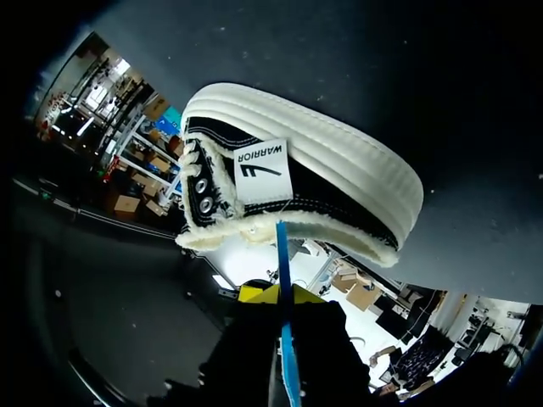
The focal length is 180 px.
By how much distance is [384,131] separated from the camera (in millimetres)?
72

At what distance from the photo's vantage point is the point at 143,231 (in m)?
3.189

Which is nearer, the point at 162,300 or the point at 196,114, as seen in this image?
the point at 196,114

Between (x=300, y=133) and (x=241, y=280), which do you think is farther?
(x=241, y=280)

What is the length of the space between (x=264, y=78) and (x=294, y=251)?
3131 mm

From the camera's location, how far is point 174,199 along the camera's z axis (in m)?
3.175

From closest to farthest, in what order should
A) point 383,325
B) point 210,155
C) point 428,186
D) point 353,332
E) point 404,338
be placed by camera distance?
point 428,186
point 210,155
point 404,338
point 383,325
point 353,332

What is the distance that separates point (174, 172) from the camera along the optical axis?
8.784ft

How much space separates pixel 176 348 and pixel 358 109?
365.0 cm

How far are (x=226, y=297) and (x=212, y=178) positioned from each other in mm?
191

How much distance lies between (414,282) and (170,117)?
5.225 ft

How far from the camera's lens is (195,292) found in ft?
12.266

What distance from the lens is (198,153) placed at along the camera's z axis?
13.1cm

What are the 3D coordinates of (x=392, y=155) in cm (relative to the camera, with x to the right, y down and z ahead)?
(5.7, -3.2, 7.7)

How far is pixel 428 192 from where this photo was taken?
0.081 metres

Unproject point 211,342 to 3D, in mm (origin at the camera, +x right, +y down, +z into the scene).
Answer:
(-1463, 2572, 2744)

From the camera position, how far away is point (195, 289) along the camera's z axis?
3.772 metres

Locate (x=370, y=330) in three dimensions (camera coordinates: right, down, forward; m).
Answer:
(1.562, 2.044, 2.452)

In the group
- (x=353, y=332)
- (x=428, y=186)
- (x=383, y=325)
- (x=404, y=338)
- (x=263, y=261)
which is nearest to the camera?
(x=428, y=186)

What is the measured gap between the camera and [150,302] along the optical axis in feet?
7.951

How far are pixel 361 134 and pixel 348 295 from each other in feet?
5.936

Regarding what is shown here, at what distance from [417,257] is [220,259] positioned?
436.8 centimetres

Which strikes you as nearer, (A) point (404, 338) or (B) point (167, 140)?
(A) point (404, 338)
